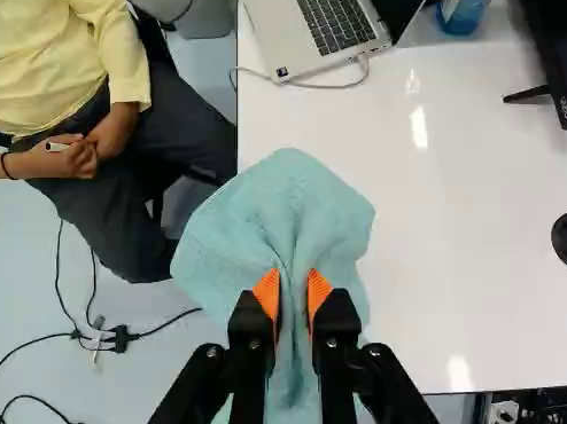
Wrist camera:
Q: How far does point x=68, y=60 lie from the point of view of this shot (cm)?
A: 62.3
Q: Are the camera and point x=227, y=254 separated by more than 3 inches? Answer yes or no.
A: Yes
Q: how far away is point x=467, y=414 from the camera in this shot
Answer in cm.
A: 93.2
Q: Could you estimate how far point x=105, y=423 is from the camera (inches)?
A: 41.8
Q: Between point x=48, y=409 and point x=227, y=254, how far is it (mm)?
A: 1541
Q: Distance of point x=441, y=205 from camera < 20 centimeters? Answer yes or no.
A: No
